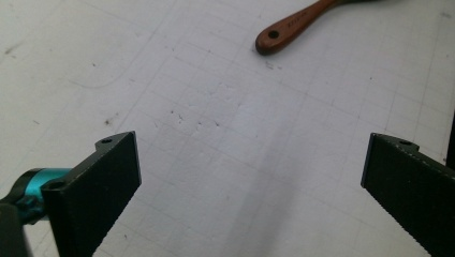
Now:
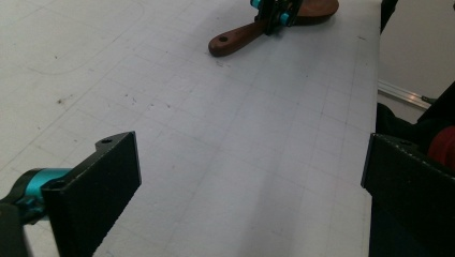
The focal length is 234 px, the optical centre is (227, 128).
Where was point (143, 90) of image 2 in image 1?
[189, 105]
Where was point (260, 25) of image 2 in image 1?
[317, 10]
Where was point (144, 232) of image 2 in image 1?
out of view
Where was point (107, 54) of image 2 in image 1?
[146, 57]
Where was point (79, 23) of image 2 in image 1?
[111, 15]
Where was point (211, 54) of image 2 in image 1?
[260, 52]
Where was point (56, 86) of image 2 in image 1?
[100, 102]
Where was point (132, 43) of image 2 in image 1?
[170, 40]
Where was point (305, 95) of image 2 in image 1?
[367, 106]
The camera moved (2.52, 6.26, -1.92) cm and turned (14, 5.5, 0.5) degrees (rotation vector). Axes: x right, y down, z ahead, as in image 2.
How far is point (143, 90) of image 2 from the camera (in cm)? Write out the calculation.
In image 1: (189, 105)
Lens distortion: small
Without the rotation = (189, 105) rotated by (-14, -5.5, -0.5) degrees = (165, 163)
Parallax in y = 163 - 90 = 73 px
Pixels from centre = 163 - 128 = 35 px
Depth = (focal length * move down - pixels from centre * move ahead) / parallax = (234 * 6.26 - 35 * (-1.92)) / 73 = (1464.84 - (-67.2)) / 73 = 1532.04 / 73 = 21.0 cm
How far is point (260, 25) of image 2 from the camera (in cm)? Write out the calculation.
In image 1: (317, 10)
Lens distortion: small
Without the rotation = (317, 10) rotated by (-14, -5.5, -0.5) degrees = (285, 77)
Parallax in y = 77 - 25 = 52 px
Pixels from centre = 77 - 128 = -51 px
Depth = (focal length * move down - pixels from centre * move ahead) / parallax = (234 * 6.26 - (-51) * (-1.92)) / 52 = (1464.84 - 97.92) / 52 = 1366.92 / 52 = 26.3 cm
